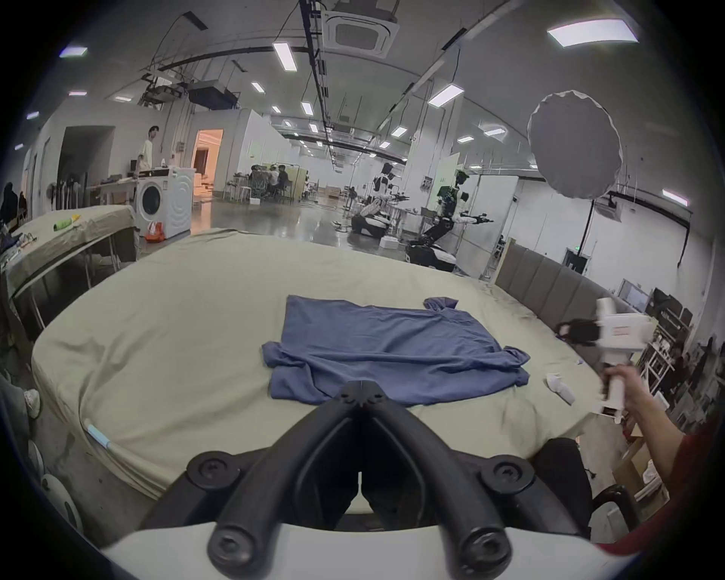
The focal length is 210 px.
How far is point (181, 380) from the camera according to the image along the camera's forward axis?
0.794 ft

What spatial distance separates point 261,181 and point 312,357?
22.485 ft

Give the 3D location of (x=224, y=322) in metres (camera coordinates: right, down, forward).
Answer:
(-0.300, 0.068, 0.403)

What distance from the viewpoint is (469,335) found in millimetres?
603

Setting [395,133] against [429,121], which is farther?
[395,133]

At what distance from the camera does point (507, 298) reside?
45.66 inches

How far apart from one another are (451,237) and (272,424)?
4332mm

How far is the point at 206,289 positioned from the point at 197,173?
317.19 inches

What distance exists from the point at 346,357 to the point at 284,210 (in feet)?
18.51

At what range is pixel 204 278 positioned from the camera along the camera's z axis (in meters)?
0.54

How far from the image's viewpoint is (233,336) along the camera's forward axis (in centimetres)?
37.4

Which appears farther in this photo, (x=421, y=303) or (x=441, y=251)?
(x=441, y=251)

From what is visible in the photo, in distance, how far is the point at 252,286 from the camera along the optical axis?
0.57 meters

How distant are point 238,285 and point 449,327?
64.1cm

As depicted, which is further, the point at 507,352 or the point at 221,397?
the point at 507,352

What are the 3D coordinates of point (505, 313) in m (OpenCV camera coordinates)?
(0.705, 0.113, 0.902)

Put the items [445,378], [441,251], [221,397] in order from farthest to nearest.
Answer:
[441,251] → [445,378] → [221,397]

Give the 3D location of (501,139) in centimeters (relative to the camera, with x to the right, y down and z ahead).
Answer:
(537.7, -587.5, 578.4)

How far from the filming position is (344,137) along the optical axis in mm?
6775

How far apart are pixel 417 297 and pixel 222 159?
7.62 meters

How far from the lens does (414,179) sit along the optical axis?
571.1cm

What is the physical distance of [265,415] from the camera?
25.2 cm

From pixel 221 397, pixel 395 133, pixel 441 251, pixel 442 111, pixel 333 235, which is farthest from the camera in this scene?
pixel 395 133
